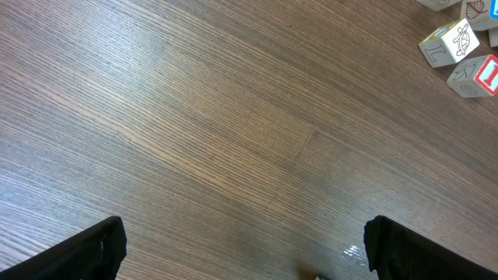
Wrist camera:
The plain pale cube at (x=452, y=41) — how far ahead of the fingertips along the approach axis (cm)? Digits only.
18.2
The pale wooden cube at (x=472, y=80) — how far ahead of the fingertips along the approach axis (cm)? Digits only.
17.7
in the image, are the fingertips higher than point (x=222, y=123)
no
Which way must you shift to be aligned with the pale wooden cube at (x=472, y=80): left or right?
right
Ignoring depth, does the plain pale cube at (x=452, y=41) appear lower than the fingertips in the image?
no
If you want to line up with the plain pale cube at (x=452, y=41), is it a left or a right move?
right
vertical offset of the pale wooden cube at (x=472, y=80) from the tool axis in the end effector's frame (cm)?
up 1.7
